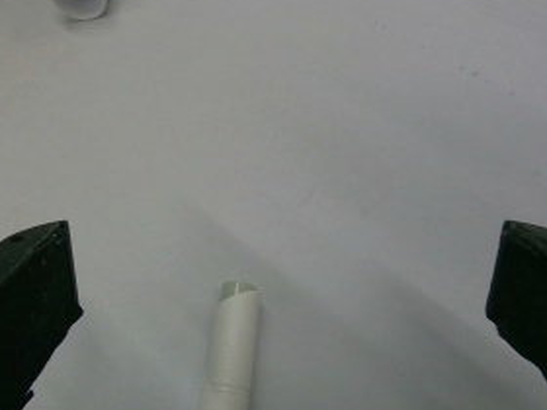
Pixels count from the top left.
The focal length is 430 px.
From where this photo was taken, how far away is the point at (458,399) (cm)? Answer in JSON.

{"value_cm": 11.2}

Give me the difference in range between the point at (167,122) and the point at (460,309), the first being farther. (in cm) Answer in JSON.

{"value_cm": 4.1}

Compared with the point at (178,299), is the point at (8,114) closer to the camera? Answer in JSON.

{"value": false}

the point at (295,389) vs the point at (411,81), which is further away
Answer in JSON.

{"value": "point at (411,81)"}

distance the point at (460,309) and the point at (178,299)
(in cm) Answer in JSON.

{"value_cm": 8.1}

